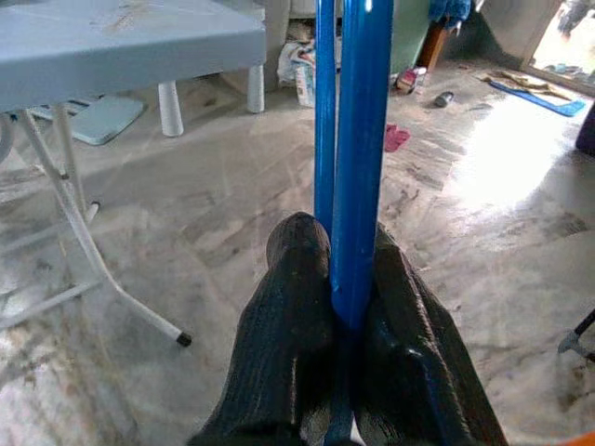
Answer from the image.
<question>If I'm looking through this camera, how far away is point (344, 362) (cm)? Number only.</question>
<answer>6.5</answer>
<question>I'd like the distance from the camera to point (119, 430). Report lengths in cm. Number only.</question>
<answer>75.3</answer>
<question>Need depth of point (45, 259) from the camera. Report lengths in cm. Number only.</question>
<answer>101.1</answer>
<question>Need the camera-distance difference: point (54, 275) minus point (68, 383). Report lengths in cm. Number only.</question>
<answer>17.7</answer>
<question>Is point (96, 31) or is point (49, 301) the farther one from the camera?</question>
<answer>point (49, 301)</answer>
